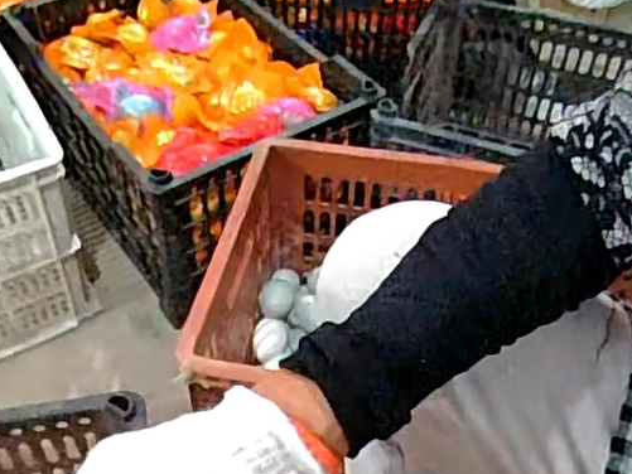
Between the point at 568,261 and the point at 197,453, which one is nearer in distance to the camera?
the point at 197,453

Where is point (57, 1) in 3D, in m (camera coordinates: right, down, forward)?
(-0.369, -0.335, 1.085)

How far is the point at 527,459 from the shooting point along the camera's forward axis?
40.8cm

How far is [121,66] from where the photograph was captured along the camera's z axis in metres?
1.021

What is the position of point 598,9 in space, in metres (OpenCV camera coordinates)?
(0.518, -0.420, 1.450)

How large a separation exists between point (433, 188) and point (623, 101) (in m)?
0.463

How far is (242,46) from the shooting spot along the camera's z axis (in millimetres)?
1044

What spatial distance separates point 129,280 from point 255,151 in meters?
0.283

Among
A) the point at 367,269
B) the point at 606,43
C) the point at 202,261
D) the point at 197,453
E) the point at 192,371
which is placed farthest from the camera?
the point at 606,43

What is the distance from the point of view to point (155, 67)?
100.8 centimetres

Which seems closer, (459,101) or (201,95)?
(201,95)

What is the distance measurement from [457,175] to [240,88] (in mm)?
308

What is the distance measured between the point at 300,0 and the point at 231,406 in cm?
97.0

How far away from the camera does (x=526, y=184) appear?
0.367 meters

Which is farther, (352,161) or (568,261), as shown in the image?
(352,161)

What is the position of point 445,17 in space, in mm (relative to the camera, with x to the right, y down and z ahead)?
(178, -305, 1080)

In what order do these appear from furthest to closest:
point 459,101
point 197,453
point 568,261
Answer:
point 459,101, point 568,261, point 197,453

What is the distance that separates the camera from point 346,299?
0.421 meters

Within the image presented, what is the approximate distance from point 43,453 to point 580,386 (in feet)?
1.455

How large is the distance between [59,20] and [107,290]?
41.9cm

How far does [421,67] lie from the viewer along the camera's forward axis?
114.0 centimetres

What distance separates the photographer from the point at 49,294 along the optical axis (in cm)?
92.4

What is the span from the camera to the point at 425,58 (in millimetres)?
1129
